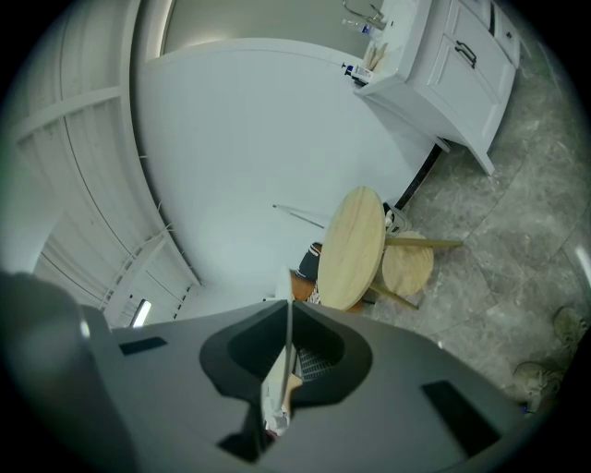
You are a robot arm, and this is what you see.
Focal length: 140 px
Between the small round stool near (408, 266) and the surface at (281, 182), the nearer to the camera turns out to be the small round stool near (408, 266).
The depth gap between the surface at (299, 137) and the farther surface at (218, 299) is 198.5 cm.
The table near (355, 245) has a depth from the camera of 49.5 cm.
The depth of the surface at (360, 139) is 78.2 cm.
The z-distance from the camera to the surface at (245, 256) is 192.1 cm.
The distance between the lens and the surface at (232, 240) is 171.0 cm.
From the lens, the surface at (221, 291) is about 293.7 cm away.
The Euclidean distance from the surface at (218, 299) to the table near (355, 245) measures 339.2 cm.
